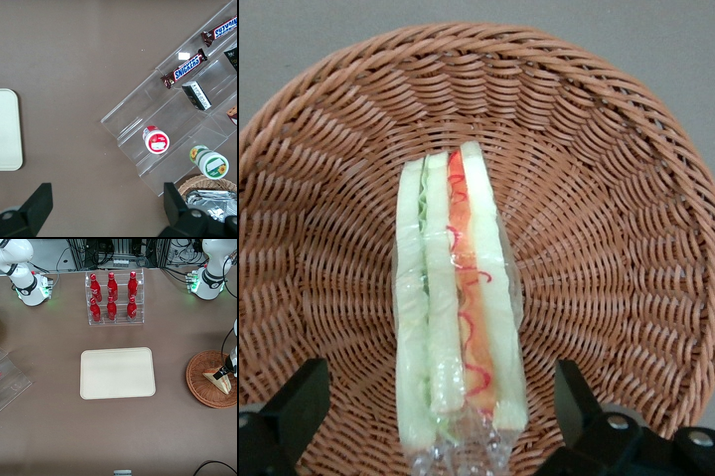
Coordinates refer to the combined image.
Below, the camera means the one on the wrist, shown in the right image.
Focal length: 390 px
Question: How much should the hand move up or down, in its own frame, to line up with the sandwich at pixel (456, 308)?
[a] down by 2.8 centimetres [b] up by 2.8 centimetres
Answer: [b] up by 2.8 centimetres

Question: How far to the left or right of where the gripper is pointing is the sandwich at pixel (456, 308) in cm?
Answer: Right by 0.5 centimetres

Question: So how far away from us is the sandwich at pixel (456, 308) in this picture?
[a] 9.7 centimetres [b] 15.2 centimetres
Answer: [b] 15.2 centimetres

